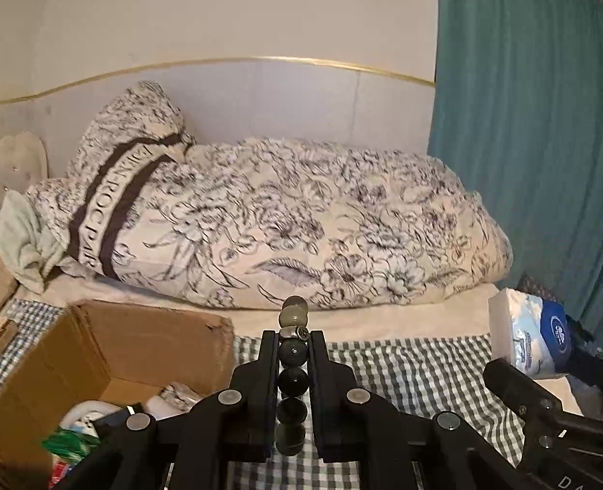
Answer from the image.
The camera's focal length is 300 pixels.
I'm checking: pixel (189, 83) further than 60 inches from the camera?
1) Yes
2) No
=> 2
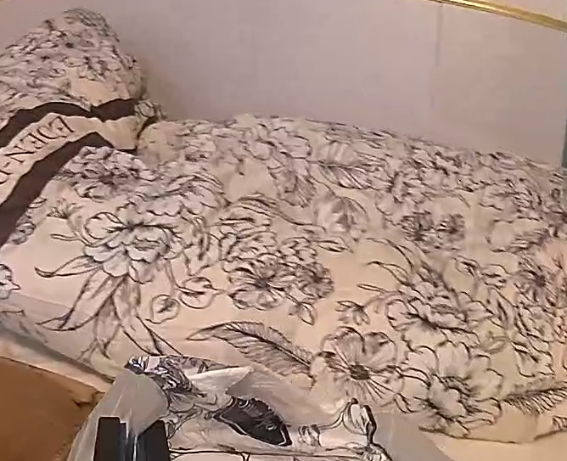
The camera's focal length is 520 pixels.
I'm checking: pixel (252, 171) further than 70 inches from the camera?
1) Yes
2) No
=> 2
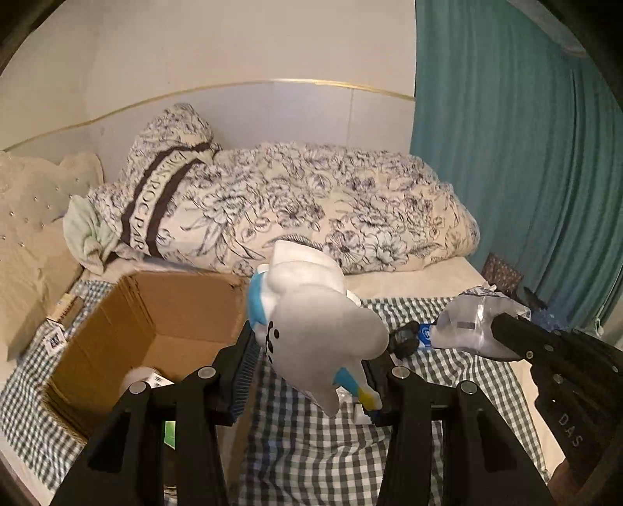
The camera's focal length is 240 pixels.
I'm checking: pixel (208, 232) further than 10 inches from the camera?
1) Yes
2) No
=> 1
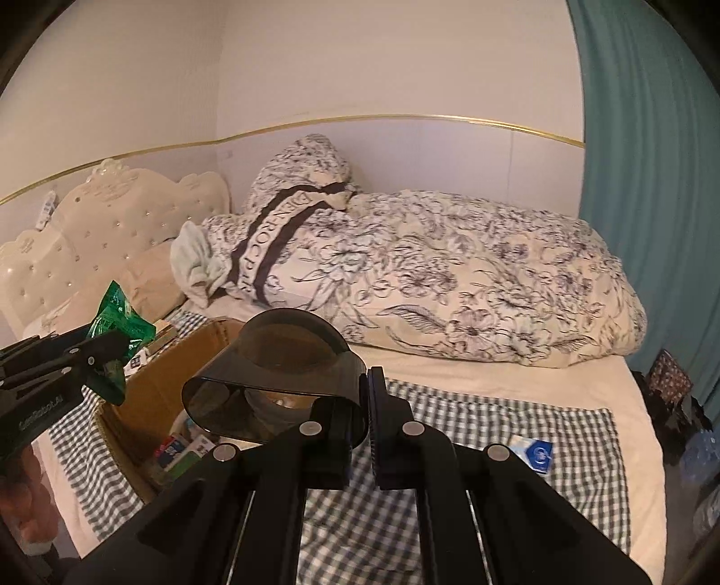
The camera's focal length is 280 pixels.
I'm checking: pixel (160, 192) further than 92 inches from the camera?
1) Yes
2) No
=> 2
